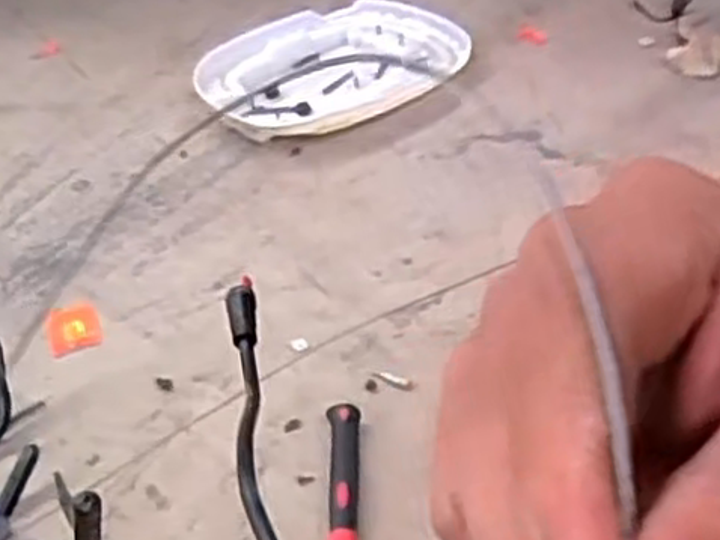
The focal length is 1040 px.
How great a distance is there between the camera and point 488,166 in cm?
122.5

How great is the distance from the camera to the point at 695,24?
1443 millimetres

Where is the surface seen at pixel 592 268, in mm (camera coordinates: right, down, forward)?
(36, 0, 162)

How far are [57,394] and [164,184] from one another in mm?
352

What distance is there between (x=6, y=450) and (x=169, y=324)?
21.1 cm

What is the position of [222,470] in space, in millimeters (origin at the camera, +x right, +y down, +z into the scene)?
(-117, 171, 876)

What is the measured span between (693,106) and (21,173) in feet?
2.687

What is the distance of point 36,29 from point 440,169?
2.260 feet

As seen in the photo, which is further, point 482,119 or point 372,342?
point 482,119

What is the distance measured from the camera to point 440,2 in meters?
1.575

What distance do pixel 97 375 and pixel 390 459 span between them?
11.90 inches

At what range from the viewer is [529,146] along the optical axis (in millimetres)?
1249

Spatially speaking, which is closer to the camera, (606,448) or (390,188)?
(606,448)

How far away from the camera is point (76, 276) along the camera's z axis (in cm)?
110.8

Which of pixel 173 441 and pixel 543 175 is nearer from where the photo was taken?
pixel 173 441

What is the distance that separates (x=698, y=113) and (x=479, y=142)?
0.258 meters

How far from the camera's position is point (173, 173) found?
125.6cm

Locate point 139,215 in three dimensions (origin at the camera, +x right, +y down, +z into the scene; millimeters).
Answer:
(-248, -61, 1169)

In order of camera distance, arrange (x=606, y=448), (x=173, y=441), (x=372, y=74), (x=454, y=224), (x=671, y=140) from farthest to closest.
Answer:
(x=372, y=74)
(x=671, y=140)
(x=454, y=224)
(x=173, y=441)
(x=606, y=448)

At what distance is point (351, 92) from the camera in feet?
4.485

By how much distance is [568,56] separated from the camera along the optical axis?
4.584 ft

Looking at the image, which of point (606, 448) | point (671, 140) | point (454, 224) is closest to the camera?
point (606, 448)

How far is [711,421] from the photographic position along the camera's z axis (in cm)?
17.6
